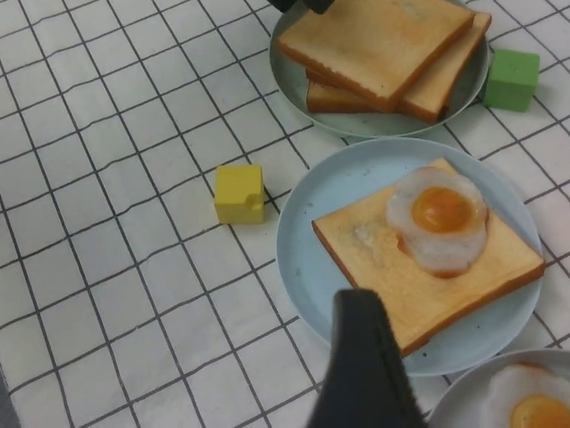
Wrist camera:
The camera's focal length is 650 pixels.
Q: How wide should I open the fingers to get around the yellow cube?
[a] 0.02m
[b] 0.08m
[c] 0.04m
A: [c]
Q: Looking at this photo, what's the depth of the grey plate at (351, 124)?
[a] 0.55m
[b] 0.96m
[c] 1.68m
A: [a]
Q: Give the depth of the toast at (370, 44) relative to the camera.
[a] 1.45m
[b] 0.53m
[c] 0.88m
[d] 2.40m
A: [b]
